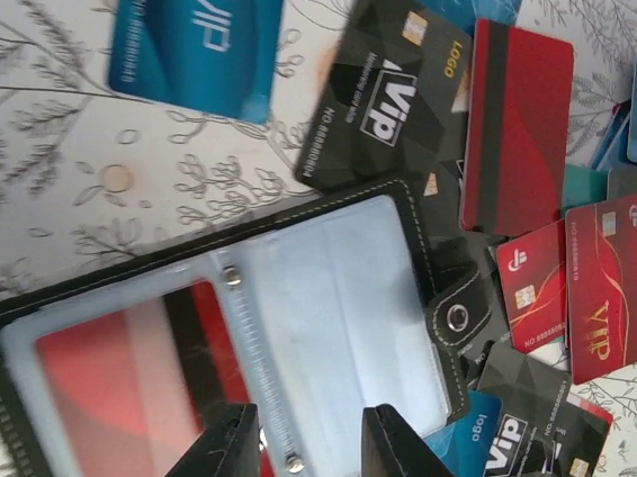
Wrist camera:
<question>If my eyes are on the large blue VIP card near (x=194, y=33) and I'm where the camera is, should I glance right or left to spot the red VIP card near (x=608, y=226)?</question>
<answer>right</answer>
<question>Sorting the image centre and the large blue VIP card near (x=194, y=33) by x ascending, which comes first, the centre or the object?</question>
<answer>the object</answer>
